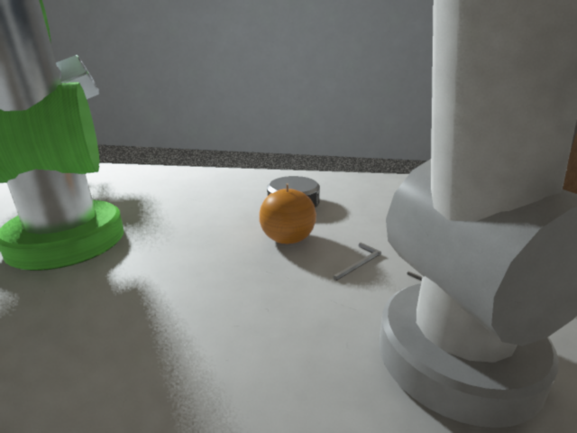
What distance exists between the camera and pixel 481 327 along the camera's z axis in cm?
23.5

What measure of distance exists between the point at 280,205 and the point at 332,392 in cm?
22.4

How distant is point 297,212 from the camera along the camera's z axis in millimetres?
431

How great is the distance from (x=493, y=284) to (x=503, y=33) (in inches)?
4.79

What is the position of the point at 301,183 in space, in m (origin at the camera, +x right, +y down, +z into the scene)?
(0.021, -0.053, 0.574)

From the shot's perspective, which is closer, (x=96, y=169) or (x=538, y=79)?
(x=538, y=79)

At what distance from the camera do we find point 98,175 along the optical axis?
0.73 m

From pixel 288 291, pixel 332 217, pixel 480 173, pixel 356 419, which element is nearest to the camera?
pixel 480 173

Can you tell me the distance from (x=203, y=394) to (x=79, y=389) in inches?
3.73

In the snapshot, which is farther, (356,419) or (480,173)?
(356,419)

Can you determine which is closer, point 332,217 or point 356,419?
point 356,419

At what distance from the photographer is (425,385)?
0.25 metres

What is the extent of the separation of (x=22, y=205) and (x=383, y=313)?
0.41 metres

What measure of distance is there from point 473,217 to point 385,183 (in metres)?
0.47

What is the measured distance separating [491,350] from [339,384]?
0.11m

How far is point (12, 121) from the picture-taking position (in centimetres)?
36.3

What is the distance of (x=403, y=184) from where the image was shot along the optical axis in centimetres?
26.6

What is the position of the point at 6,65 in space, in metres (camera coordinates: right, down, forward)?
(-0.273, -0.146, 0.348)

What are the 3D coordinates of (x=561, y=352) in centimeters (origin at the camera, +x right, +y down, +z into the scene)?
(22.8, 11.3, 29.9)

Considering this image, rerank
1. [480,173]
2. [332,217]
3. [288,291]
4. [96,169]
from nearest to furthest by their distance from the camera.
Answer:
[480,173]
[288,291]
[96,169]
[332,217]

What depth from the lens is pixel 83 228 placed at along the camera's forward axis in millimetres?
436

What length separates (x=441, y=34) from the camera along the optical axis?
0.18m

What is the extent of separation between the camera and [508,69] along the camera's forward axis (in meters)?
0.17
